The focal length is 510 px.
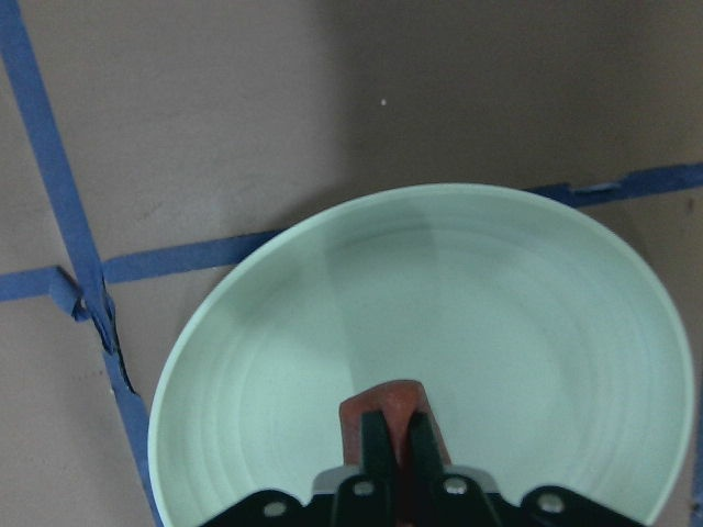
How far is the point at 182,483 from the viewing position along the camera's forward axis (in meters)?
0.18

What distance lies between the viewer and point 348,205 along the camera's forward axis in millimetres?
160

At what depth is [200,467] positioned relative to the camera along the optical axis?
0.621ft

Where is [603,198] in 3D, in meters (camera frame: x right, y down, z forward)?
(0.093, -0.025, 0.190)

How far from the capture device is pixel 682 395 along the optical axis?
0.19 meters

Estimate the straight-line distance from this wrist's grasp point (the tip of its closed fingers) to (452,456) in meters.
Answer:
0.06

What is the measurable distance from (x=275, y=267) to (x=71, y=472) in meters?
0.12

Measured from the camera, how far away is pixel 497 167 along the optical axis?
18.4cm

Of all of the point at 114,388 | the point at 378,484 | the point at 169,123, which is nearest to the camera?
the point at 378,484

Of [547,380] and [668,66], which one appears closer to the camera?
[668,66]

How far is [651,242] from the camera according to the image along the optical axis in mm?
196

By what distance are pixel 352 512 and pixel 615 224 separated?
14.9 cm

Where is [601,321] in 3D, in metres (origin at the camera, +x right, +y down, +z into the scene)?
(0.093, 0.021, 0.192)

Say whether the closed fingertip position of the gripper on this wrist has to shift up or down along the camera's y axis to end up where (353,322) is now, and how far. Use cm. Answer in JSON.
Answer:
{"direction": "up", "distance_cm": 3.6}

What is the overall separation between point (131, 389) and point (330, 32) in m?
0.15

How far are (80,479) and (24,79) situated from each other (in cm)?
15.2

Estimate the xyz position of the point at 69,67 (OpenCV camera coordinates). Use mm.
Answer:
(-92, -64, 164)

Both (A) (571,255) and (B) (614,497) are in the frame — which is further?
(B) (614,497)

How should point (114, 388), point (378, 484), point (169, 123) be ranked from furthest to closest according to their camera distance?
point (114, 388) → point (169, 123) → point (378, 484)

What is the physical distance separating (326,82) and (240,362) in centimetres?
10.3

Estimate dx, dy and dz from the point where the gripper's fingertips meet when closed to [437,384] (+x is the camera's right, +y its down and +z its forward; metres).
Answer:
(0.020, -0.011, 0.040)

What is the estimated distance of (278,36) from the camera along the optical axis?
16.7 cm

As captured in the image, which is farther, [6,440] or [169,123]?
[6,440]

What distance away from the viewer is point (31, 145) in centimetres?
17.0

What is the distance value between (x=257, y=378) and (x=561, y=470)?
0.13m

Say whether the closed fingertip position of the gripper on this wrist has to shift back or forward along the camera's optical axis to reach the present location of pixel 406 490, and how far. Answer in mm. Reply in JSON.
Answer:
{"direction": "back", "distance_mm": 31}

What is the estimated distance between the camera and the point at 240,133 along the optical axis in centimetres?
17.4
